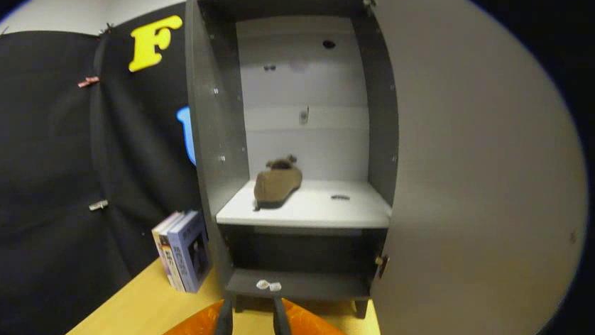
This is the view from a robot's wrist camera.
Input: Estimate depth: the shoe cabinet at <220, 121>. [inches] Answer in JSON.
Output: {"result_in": 18.1}
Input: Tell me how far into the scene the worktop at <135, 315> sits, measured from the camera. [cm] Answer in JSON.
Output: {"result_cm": 38.4}
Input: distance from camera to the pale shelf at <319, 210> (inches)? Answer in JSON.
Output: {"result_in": 17.9}
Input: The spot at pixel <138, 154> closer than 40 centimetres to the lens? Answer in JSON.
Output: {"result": false}
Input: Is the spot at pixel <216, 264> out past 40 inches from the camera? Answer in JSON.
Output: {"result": false}
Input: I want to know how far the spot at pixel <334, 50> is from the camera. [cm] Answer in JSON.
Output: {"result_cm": 59.0}
